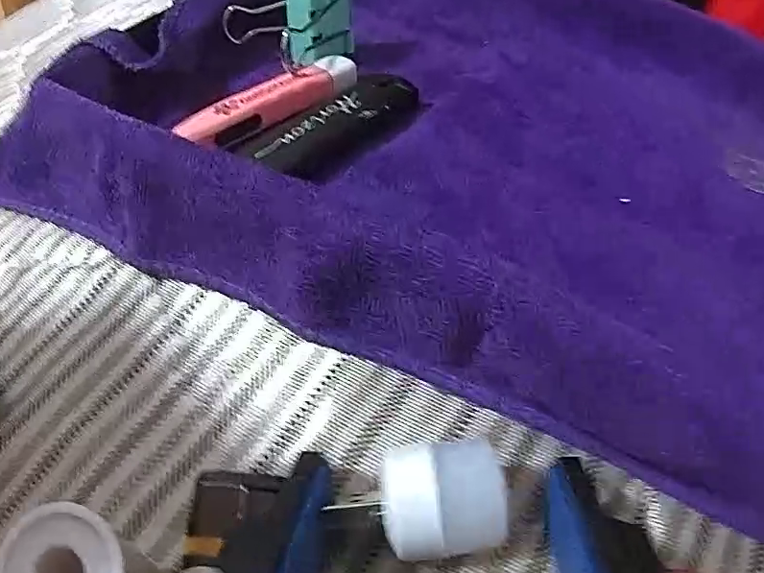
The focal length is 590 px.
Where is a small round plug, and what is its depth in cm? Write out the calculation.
Position in the image: (447, 501)
Endpoints: (380, 506), (512, 493)
Span in pixels = √((512 − 380)² + (506 − 493)²) = 133 px
Physical span ≈ 2.5 cm
Depth = focal length × physical span / span in pixels = 590 × 2.5 / 133 = 11.1 cm
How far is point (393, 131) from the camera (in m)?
0.197
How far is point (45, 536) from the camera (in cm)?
8.3
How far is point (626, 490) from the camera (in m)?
0.127
